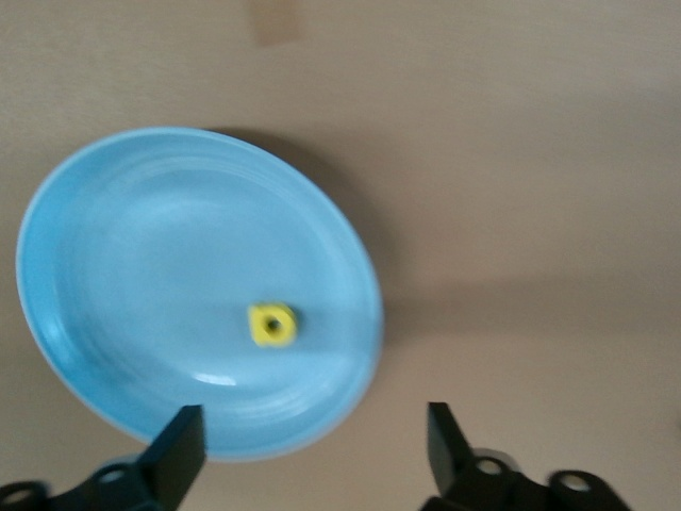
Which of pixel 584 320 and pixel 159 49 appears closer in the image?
pixel 159 49

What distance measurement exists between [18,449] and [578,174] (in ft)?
1.360

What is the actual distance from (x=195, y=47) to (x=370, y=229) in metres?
0.125

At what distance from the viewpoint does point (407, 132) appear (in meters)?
0.204

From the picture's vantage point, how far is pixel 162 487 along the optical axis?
0.116 m

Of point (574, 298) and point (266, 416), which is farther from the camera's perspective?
point (266, 416)

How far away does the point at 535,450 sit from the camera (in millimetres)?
270

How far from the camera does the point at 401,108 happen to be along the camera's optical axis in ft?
0.657

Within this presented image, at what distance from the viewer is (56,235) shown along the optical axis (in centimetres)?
22.2

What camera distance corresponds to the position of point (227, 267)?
0.236 metres

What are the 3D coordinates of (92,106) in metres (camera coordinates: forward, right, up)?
(0.211, -0.130, 0.079)

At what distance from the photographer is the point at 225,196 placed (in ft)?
0.722

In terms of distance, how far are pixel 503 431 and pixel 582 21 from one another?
0.765 feet

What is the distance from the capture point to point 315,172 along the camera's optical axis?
8.47 inches

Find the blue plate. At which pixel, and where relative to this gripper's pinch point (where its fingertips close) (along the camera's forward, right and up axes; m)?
(161,257), offset (0.072, -0.095, 0.064)

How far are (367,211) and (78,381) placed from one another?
202mm

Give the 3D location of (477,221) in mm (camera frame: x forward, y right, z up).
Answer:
(218, 71, 20)

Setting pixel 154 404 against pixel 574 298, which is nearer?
pixel 574 298
